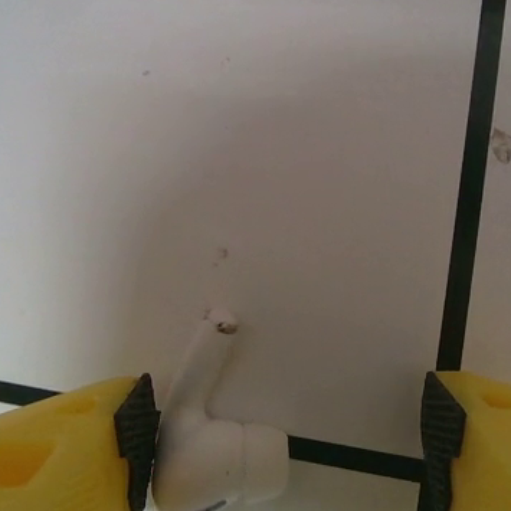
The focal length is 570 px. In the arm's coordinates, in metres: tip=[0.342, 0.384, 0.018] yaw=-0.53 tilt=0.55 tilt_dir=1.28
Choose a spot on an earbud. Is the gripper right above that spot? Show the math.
Earbud: at (215, 462)
Spot straight below the gripper: (291, 395)
Gap right in the picture ≈ -0.012 m
Gap up in the picture ≈ -0.009 m
Picture right, in the arm's axes = (cos(yaw), sin(yaw)) = (cos(-0.53), sin(-0.53)) = (0.863, -0.506)
Picture up, in the arm's axes = (-sin(yaw), cos(yaw)) = (0.506, 0.863)
Move = gap right × picture right + gap up × picture up = -0.012 × (0.863, -0.506) + (-0.009) × (0.506, 0.863) = (-0.015, -0.002) m
Target = tip + move = (0.342, 0.384) + (-0.015, -0.002) = (0.327, 0.382) m
Length of the move = √((-0.015)² + (-0.002)²) = 0.015 m
Lined up (within 0.02 m)? 0.015 < 0.02, so yes
